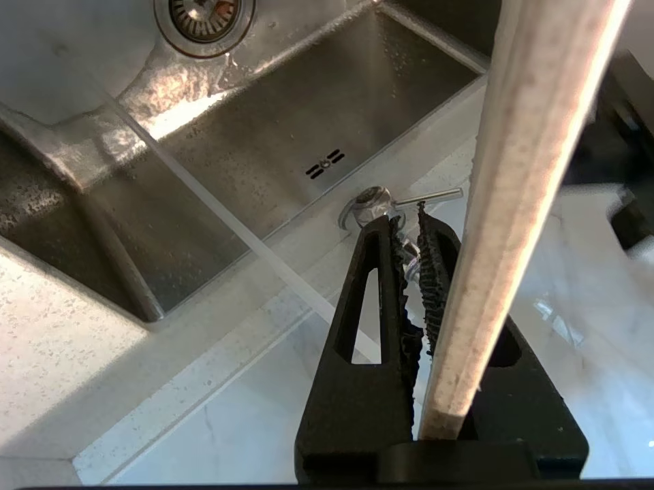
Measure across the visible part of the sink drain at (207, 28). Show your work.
Actual span ≈ 9.9 cm
Edges: (160, 28), (247, 28)
Apparent span = 247 − 160 = 87 px
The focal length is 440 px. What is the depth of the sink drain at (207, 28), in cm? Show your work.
Depth = focal length × actual span / apparent span = 440 × 9.9 / 87 = 50.1 cm
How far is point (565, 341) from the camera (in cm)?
50.5
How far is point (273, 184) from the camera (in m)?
0.50
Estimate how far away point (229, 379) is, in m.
0.50
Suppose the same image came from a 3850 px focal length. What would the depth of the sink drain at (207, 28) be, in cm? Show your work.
Depth = focal length × actual span / apparent span = 3850 × 9.9 / 87 = 438.1 cm
